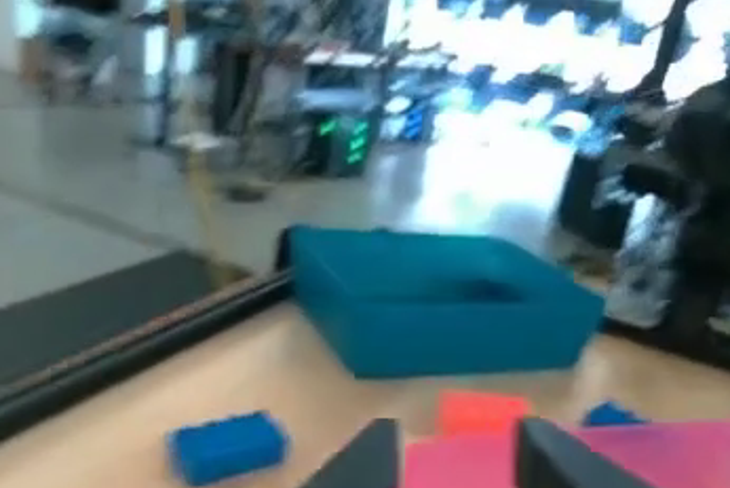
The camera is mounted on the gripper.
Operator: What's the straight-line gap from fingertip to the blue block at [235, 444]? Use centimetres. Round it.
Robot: 31
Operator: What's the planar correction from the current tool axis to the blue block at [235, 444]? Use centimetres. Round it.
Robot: left: 10 / down: 14
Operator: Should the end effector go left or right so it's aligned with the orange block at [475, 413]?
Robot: right
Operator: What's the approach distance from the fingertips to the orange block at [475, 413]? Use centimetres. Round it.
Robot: 34
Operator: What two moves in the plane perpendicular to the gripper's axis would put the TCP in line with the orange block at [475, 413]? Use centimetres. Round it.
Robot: right: 5 / down: 17
